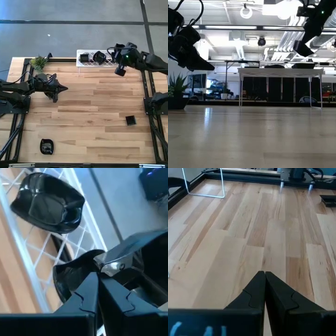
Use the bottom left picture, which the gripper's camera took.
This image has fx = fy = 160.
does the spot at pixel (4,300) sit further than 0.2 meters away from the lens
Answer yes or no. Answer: yes
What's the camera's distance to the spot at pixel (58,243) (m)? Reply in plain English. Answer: The distance between the lens and the spot at pixel (58,243) is 0.384 meters.
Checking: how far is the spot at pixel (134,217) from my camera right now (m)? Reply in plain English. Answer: In this image, the depth of the spot at pixel (134,217) is roughly 2.374 meters.
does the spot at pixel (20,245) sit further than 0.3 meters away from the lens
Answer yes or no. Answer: no
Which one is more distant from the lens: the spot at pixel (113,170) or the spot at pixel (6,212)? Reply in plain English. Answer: Depth comparison of the spot at pixel (113,170) and the spot at pixel (6,212): the farther is the spot at pixel (113,170).
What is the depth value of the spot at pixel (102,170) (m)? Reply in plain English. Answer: Seen from the camera, the spot at pixel (102,170) lies at a depth of 2.233 meters.
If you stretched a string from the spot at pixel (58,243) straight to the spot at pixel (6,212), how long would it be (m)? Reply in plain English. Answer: The 3D distance between the spot at pixel (58,243) and the spot at pixel (6,212) comes to 0.198 meters.
